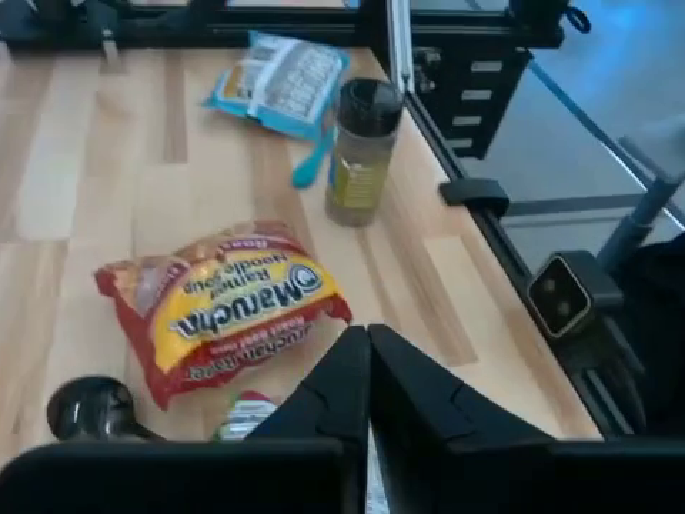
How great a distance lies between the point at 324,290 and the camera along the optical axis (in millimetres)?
269

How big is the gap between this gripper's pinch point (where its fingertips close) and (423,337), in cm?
21.2

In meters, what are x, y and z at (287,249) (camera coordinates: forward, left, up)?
(0.289, 0.035, 0.005)

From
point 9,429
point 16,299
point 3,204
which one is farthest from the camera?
point 3,204

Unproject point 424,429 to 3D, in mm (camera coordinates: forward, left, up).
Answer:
(64, -11, -24)

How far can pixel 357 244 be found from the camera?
1.191 feet

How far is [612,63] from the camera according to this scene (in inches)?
102.36

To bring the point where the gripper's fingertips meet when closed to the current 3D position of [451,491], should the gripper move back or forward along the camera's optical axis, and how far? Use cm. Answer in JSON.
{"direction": "back", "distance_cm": 5.5}

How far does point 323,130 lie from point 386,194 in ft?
0.319

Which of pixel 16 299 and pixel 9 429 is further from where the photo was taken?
pixel 16 299

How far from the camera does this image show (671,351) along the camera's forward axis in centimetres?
55.3

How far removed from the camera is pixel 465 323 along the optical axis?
1.068 feet

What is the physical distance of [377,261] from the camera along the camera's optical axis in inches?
13.90

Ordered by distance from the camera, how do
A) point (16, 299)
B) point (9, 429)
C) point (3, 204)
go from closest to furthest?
point (9, 429)
point (16, 299)
point (3, 204)

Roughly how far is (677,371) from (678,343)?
0.035 m

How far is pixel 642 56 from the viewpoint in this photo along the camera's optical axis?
271.9cm

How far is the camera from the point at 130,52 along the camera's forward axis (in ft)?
1.693

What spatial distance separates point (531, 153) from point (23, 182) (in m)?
1.914

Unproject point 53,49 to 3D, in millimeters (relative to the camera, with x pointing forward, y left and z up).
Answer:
(492, 315, 226)

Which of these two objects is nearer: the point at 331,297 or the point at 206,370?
the point at 206,370

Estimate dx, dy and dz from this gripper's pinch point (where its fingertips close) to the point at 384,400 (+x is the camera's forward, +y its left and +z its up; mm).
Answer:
(-25, -1, -6)

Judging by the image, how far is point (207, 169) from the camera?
15.74 inches

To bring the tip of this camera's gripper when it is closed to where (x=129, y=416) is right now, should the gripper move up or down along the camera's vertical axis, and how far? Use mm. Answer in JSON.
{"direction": "down", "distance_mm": 65}

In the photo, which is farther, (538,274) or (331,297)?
(538,274)

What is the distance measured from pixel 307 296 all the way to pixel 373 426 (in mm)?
176

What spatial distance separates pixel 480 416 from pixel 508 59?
0.679 meters

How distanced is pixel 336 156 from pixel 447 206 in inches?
4.77
